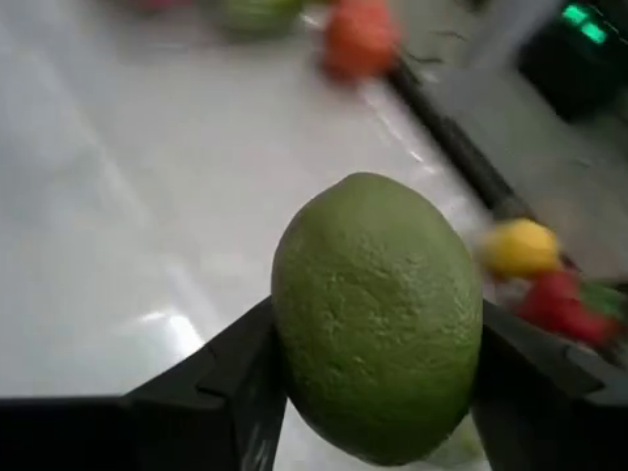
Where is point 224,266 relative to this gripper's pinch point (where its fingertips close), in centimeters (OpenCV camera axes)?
(-7.6, 0.2, 18.5)

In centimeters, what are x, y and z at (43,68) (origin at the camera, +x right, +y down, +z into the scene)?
(-19.5, -12.0, 31.2)

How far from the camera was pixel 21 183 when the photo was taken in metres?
0.269

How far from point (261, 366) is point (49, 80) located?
1.062 ft

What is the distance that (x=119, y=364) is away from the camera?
0.797 feet

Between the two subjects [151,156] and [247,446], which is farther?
[151,156]

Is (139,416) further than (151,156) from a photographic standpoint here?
No

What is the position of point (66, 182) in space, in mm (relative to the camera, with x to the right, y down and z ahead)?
(-160, -34, 280)

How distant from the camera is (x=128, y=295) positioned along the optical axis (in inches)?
10.33

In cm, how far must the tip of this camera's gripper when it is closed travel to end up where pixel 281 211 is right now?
23.0

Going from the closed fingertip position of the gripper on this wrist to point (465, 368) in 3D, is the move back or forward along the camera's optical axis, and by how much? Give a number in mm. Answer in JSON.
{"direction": "back", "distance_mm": 28}

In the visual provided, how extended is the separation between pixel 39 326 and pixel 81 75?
19.1cm

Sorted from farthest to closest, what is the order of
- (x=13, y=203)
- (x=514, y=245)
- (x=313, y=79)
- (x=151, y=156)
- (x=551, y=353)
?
1. (x=313, y=79)
2. (x=514, y=245)
3. (x=151, y=156)
4. (x=13, y=203)
5. (x=551, y=353)

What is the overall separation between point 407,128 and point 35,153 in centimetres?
32.3

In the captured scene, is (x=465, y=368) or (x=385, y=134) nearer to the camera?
(x=465, y=368)

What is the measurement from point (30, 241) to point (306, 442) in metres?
0.205

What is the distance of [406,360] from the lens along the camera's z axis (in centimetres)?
7.7

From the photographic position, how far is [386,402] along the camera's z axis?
0.252 ft

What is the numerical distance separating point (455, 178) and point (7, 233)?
0.373 metres

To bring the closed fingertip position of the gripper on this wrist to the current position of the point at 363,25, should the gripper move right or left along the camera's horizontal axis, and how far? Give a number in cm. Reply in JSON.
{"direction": "right", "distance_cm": 3.2}

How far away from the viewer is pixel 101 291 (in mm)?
258

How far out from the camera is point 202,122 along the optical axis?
34.3 cm

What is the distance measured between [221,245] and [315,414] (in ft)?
0.751

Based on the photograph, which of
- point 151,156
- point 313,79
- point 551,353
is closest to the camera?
point 551,353

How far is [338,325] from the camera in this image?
0.263 ft

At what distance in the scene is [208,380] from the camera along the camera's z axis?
6.4cm

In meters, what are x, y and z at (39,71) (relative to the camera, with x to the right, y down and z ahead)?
(-0.196, -0.118, 0.310)
